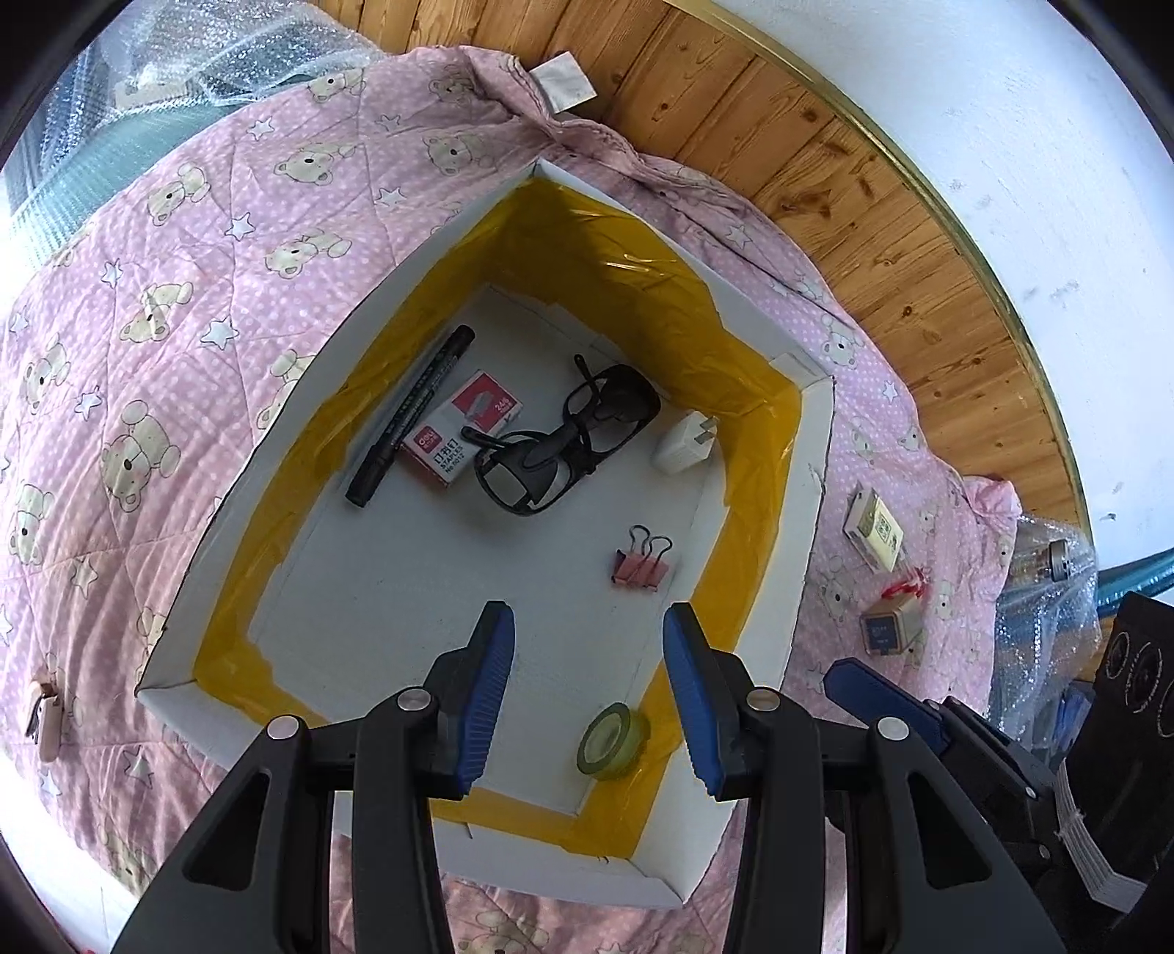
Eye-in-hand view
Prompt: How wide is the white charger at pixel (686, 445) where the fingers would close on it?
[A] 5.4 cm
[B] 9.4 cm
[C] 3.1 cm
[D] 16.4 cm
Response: C

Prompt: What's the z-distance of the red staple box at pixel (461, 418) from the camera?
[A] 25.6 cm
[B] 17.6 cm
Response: A

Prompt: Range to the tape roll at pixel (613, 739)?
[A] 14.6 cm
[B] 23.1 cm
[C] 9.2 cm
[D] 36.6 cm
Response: B

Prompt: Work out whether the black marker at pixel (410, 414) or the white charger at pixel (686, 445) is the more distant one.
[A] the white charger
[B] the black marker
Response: A

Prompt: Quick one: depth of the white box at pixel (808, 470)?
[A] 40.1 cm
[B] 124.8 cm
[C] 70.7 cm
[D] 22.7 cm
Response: D

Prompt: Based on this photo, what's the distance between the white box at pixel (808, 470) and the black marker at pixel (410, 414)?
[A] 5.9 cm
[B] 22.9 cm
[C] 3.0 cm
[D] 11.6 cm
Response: B

